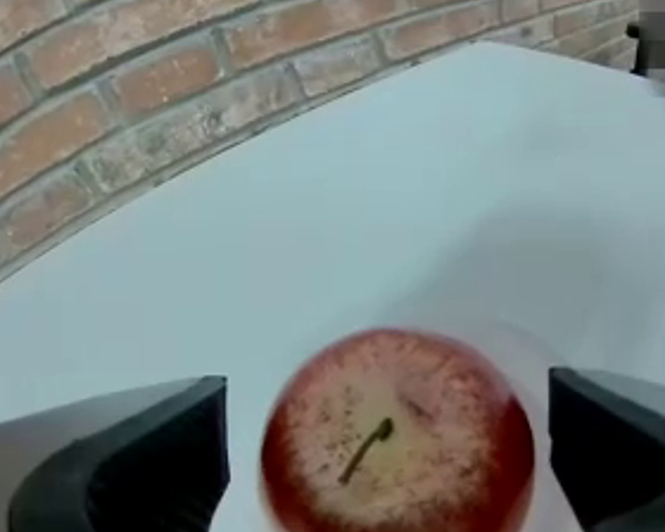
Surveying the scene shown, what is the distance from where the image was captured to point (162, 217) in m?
0.325

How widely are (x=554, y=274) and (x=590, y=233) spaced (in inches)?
1.60

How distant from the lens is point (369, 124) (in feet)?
1.110

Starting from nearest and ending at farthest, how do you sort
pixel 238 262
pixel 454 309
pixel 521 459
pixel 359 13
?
pixel 521 459, pixel 454 309, pixel 238 262, pixel 359 13

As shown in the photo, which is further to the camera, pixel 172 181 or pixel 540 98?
pixel 172 181

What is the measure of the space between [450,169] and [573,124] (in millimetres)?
128

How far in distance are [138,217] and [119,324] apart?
128 millimetres

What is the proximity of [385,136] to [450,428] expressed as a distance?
0.965 feet

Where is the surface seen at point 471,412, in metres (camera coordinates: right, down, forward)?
(0.027, 0.031, 0.069)

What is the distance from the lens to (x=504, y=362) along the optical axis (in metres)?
0.160

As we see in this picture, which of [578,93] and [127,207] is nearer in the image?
[578,93]

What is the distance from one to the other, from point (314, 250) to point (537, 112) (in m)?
0.243

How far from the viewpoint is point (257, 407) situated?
186 millimetres

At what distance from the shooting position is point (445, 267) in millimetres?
205

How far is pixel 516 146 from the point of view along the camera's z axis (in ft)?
0.841

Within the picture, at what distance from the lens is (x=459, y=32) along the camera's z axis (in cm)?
42.2

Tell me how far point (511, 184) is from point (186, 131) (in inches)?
12.49

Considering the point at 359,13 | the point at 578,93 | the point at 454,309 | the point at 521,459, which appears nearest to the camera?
the point at 521,459

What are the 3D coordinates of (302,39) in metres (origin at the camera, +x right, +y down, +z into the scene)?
(-0.040, -0.244, 0.347)

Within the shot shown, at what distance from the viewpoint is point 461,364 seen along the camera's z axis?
74 mm

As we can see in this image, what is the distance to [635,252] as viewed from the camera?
6.44 inches

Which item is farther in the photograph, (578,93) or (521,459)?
(578,93)

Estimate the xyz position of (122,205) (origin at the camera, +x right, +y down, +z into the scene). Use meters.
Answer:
(-0.223, -0.058, 0.360)
